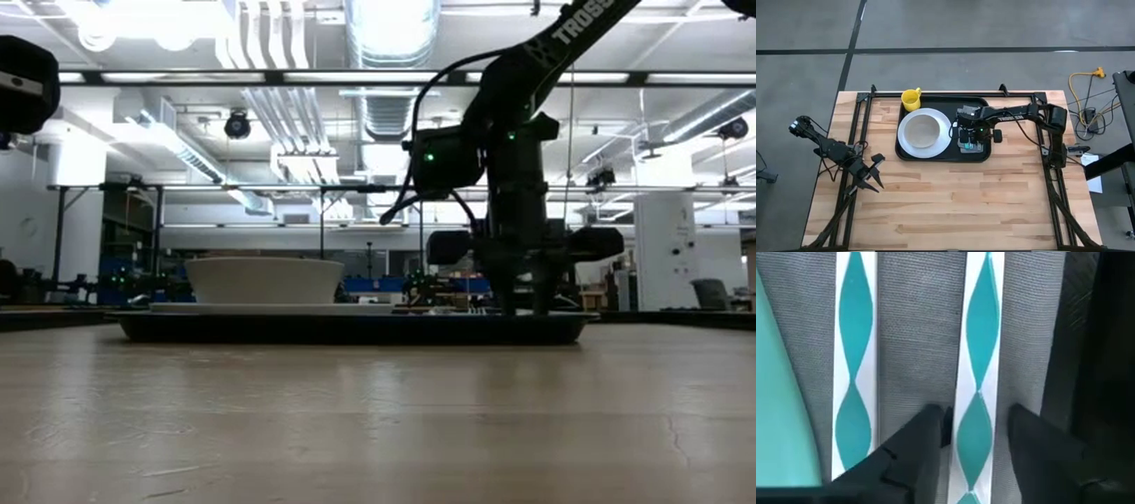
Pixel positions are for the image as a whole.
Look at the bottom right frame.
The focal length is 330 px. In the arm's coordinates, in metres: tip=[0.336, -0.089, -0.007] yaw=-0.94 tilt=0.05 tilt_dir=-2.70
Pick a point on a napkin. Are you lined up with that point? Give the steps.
Napkin: at (908, 308)
Going straight down, the gripper lands at: (983, 423)
Gap right in the picture ≈ -0.023 m
Gap up in the picture ≈ 0.040 m
Picture right, in the arm's axes = (cos(yaw), sin(yaw)) = (cos(-0.94), sin(-0.94)) = (0.590, -0.808)
Picture up, in the arm's axes = (-sin(yaw), cos(yaw)) = (0.808, 0.590)
Move = gap right × picture right + gap up × picture up = -0.023 × (0.590, -0.808) + 0.040 × (0.808, 0.590) = (0.019, 0.042) m
Goal = tip + move = (0.336, -0.089) + (0.019, 0.042) = (0.355, -0.047) m
Length of the move = √(0.019² + 0.042²) = 0.046 m
Lined up (within 0.02 m)? 0.046 ≥ 0.02, so no
